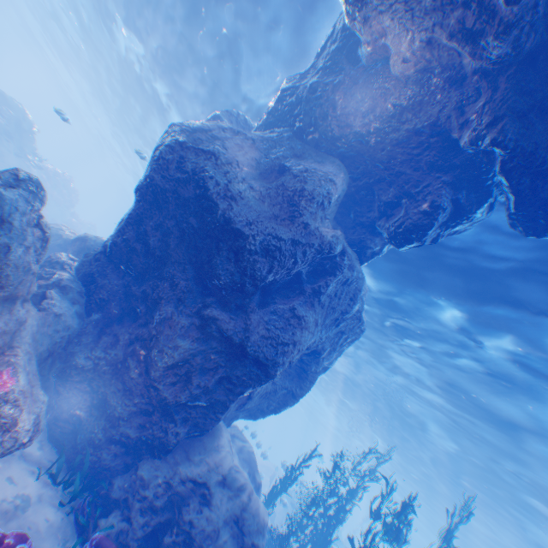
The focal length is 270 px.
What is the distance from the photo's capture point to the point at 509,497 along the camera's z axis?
16.6m

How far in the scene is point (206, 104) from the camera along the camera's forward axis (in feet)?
53.6

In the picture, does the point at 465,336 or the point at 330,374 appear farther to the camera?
the point at 330,374

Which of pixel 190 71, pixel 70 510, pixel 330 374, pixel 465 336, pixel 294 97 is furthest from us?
pixel 330 374

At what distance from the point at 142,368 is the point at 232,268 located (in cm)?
319

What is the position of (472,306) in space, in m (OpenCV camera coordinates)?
(7.65, 1.27, 10.58)

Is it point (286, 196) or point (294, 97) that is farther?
point (294, 97)

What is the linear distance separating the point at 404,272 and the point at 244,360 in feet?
28.6

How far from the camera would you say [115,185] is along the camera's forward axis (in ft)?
242

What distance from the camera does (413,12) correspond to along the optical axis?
15.7ft

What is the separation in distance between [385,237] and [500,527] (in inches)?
1030

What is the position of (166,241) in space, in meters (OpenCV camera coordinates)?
(-2.77, -0.85, 7.06)

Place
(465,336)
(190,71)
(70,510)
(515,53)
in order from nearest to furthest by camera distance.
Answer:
1. (515,53)
2. (70,510)
3. (465,336)
4. (190,71)

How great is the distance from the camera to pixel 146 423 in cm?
663

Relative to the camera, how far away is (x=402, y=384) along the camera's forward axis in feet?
60.1

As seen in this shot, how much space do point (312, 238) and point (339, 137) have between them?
2.93m

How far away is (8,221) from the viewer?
466 centimetres

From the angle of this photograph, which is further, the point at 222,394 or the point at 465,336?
the point at 465,336

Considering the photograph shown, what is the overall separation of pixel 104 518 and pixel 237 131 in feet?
33.1

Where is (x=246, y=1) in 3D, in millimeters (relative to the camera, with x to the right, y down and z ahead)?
(-1037, -10163, 10211)

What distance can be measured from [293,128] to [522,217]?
628 cm

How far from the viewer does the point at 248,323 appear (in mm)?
6945

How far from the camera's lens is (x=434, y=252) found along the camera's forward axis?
1041 centimetres
